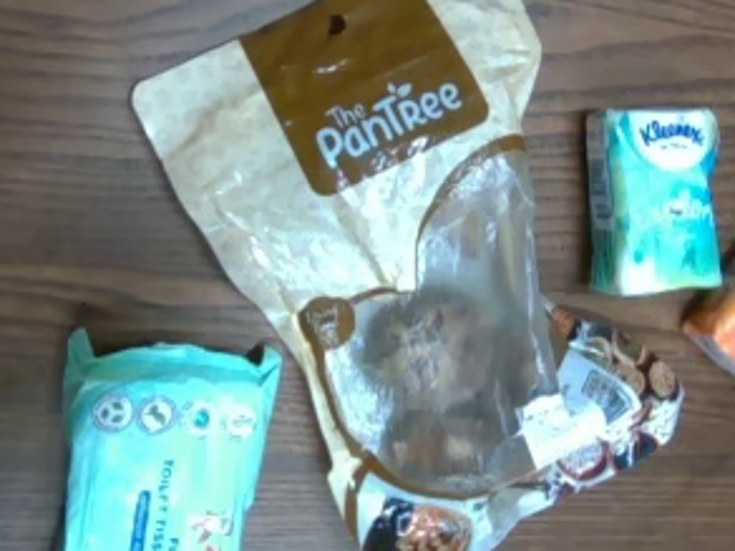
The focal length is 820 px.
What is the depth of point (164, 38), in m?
0.295
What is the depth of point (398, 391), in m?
0.317
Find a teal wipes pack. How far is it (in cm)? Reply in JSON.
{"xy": [169, 403], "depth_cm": 29.3}
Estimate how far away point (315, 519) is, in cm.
33.9
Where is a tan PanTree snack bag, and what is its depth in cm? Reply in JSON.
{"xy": [336, 137], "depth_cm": 28.5}
